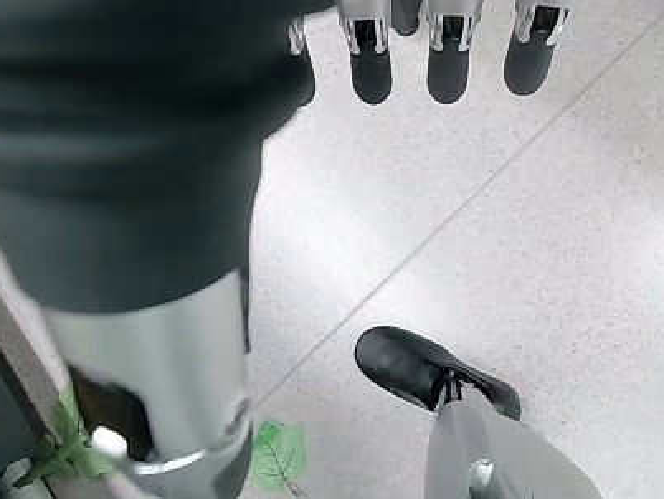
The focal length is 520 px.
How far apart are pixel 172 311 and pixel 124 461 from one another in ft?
0.106

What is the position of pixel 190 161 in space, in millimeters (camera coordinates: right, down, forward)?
(-16, -10, 62)

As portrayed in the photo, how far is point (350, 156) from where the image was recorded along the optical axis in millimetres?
659

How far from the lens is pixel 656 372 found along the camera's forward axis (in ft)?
1.736

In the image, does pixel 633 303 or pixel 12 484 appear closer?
pixel 633 303

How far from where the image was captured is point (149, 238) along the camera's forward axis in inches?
2.63

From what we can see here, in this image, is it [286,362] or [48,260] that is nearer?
[48,260]

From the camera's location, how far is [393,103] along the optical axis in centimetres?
65.6

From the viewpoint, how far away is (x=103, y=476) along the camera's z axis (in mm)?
667

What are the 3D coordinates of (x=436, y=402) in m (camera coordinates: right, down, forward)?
(0.111, 0.160, 0.546)

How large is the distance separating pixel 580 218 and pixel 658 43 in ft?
0.768

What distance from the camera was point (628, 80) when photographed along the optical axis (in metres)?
0.581

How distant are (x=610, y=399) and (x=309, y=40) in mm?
579

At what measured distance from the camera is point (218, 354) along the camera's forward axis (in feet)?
0.272

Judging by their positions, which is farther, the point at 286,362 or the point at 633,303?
the point at 286,362

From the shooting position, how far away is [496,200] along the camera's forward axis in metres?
0.600

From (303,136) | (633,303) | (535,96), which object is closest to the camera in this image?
(633,303)

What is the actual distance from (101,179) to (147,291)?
0.058ft

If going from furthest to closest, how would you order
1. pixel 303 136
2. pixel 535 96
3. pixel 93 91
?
pixel 303 136 → pixel 535 96 → pixel 93 91

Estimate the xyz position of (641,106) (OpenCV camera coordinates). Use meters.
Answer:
(0.362, -0.167, 0.572)

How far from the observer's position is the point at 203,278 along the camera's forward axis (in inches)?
2.90

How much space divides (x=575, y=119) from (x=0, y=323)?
0.785m

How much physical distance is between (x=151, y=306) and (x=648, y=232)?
608 mm
